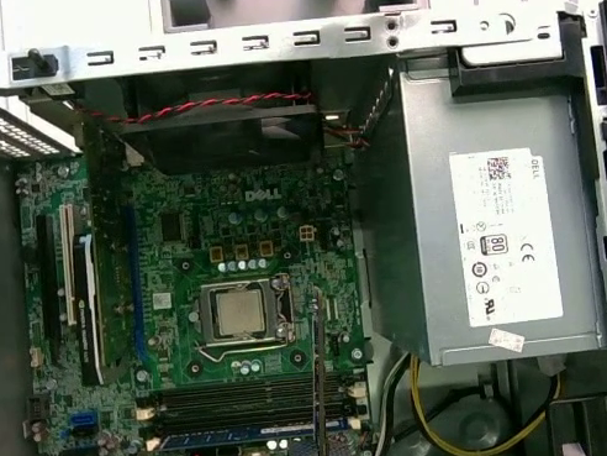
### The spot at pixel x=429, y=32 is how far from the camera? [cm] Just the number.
21.7

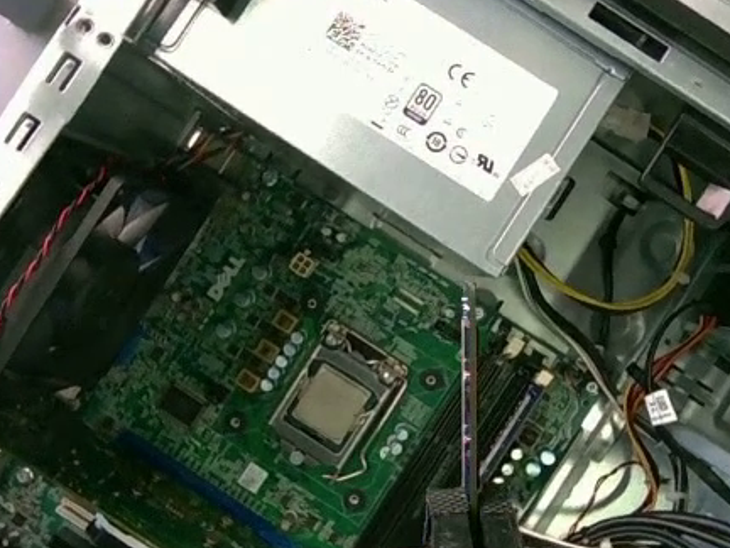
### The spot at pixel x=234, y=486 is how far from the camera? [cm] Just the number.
36.4

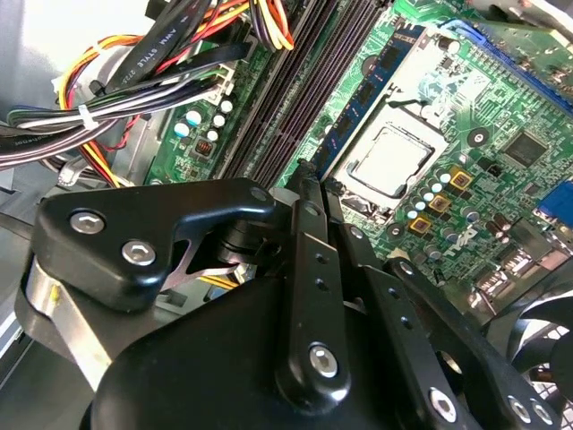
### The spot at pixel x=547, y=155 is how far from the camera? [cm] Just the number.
20.5

